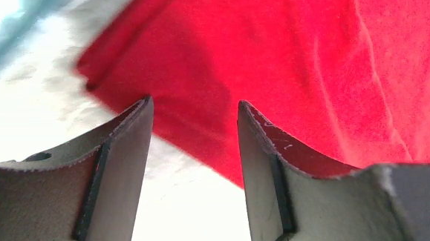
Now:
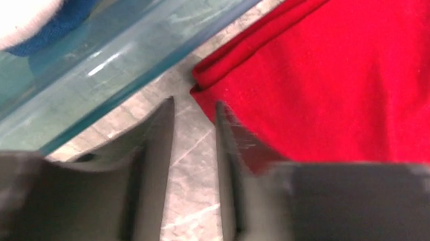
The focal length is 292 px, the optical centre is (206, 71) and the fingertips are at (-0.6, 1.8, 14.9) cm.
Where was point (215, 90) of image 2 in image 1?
[110, 80]
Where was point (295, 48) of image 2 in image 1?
[190, 14]
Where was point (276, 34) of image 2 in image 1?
[163, 4]
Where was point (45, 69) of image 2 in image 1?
out of view
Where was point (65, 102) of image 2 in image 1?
out of view
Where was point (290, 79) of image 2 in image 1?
[194, 53]
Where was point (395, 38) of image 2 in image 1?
out of view
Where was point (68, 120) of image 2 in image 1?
out of view
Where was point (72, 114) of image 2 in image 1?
out of view
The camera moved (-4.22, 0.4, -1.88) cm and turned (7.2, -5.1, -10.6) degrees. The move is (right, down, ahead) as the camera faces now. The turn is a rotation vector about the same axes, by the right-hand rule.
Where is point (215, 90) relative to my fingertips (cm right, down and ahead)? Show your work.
In image 1: (110, 80)
Lens distortion: small
Without the rotation = (110, 80) rotated by (-7.2, 5.1, 10.6) degrees = (134, 101)
Shift in x = 134 - 215 = -81 px
Pixels from centre = 134 - 206 = -72 px
Depth = (focal length × move right - pixels from centre × move ahead) / shift = (292 × (-4.22) - (-72) × (-1.88)) / (-81) = (-1232.24 - 135.36) / (-81) = -1367.6 / (-81) = 16.9 cm
Right of the camera = (x - centre x) × depth / focal length = (215 - 206) × 16.9 / 292 = 0.5 cm
Down from the camera = (y - centre y) × depth / focal length = (90 - 71) × 16.9 / 292 = 1.1 cm
From the fingertips = (right, down, depth) - fingertips = (0.5, 1.1, 16.9) - (-0.6, 1.8, 14.9) = (1.1, -0.7, 2.0) cm
Would closing now pinch that exact spot? no
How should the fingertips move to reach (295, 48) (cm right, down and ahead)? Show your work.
In image 1: (190, 14)
Lens distortion: small
Without the rotation = (190, 14) rotated by (-7.2, 5.1, 10.6) degrees = (223, 52)
Shift in x = 223 - 295 = -72 px
Pixels from centre = 223 - 206 = 17 px
Depth = (focal length × move right - pixels from centre × move ahead) / shift = (292 × (-4.22) - 17 × (-1.88)) / (-72) = (-1232.24 - (-31.96)) / (-72) = -1200.28 / (-72) = 16.7 cm
Right of the camera = (x - centre x) × depth / focal length = (295 - 206) × 16.7 / 292 = 5.1 cm
Down from the camera = (y - centre y) × depth / focal length = (48 - 71) × 16.7 / 292 = -1.3 cm
From the fingertips = (right, down, depth) - fingertips = (5.1, -1.3, 16.7) - (-0.6, 1.8, 14.9) = (5.7, -3.1, 1.8) cm
Would closing now pinch that exact spot? no
